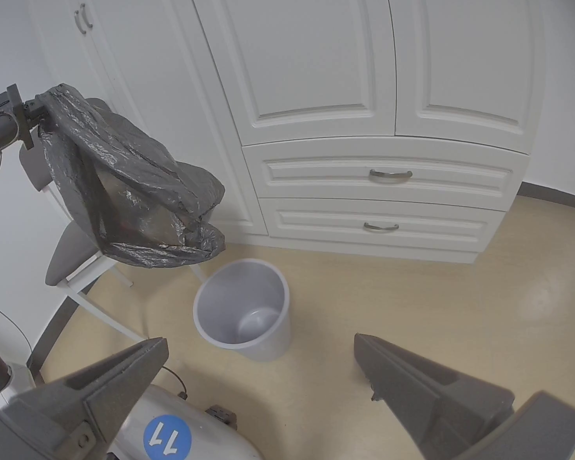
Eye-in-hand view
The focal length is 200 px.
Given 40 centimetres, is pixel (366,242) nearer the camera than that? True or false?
false

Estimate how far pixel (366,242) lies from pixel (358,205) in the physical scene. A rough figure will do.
roughly 16 centimetres

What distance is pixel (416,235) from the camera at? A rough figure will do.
roughly 62 centimetres

